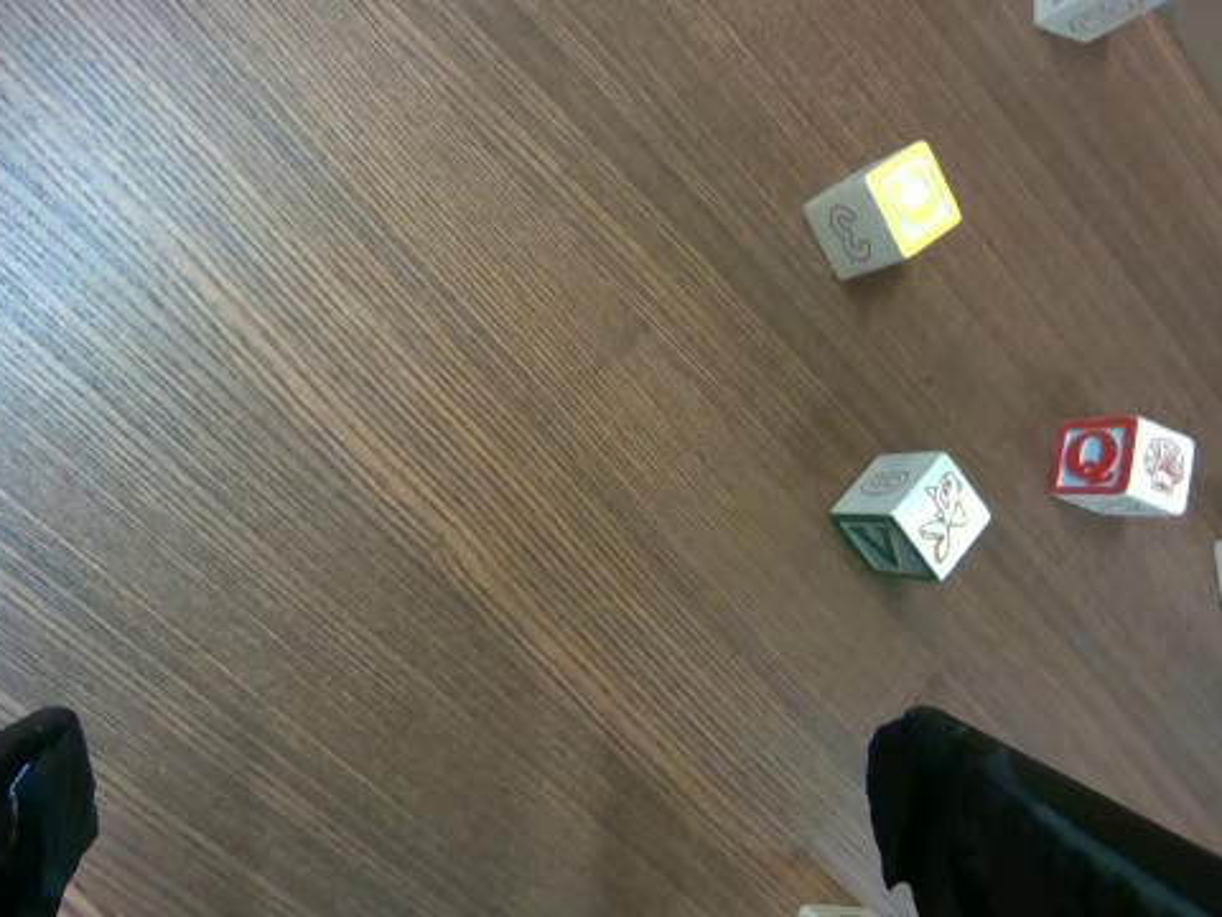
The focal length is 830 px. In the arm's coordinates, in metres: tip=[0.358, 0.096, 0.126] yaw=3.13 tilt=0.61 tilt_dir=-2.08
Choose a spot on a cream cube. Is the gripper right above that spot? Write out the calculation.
Cream cube: pixel (910, 513)
Going straight down, the gripper lands at: (329, 616)
Offset right in the picture ≈ 0.174 m
Offset up in the picture ≈ 0.031 m
Picture right, in the arm's axes = (cos(yaw), sin(yaw)) = (cos(3.13), sin(3.13)) = (-1.000, 0.012)
Picture up, in the arm's axes = (-sin(yaw), cos(yaw)) = (-0.012, -1.000)
Move = offset right × picture right + offset up × picture up = 0.174 × (-1.000, 0.012) + 0.031 × (-0.012, -1.000) = (-0.174, -0.029) m
New position = tip + move = (0.358, 0.096) + (-0.174, -0.029) = (0.184, 0.067) m
Distance to move = √((-0.174)² + (-0.029)²) = 0.176 m
Lined up (within 0.02 m)? 0.176 ≥ 0.02, so no
